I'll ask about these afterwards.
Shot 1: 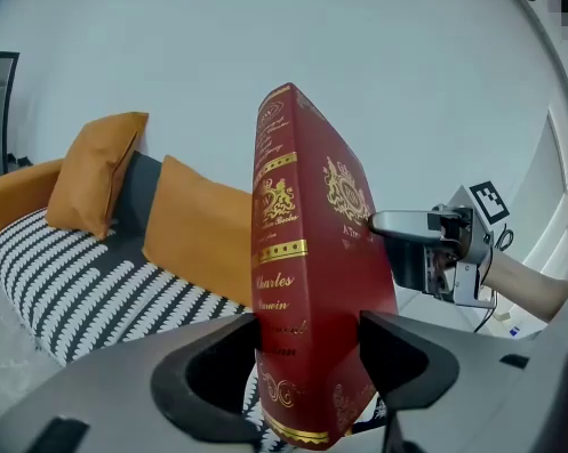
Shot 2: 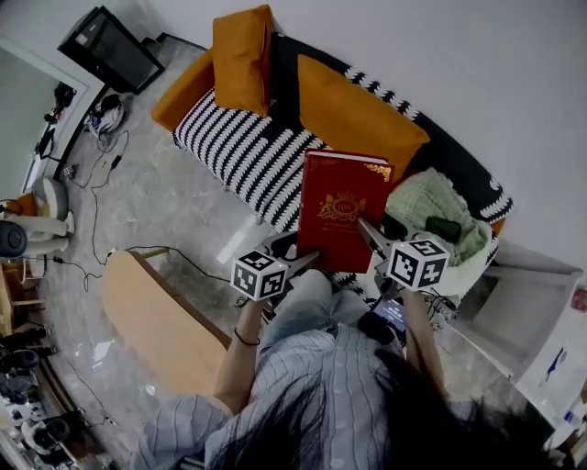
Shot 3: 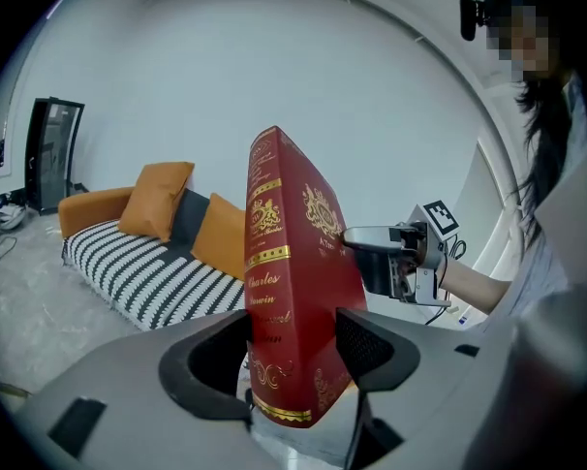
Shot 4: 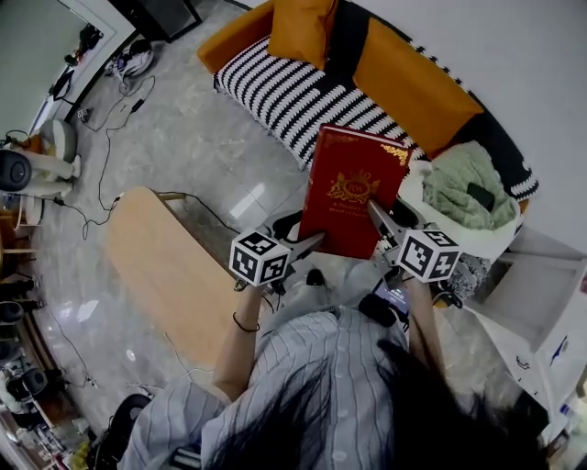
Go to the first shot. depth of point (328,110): 0.51 meters.
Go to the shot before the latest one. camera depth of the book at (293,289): 0.07 meters.
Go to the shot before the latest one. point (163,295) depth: 0.45 meters.
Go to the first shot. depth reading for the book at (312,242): 0.08 meters.
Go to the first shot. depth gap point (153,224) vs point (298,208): 0.43 meters.
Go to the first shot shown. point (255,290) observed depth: 0.09 meters.
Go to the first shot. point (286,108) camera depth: 0.10 meters.
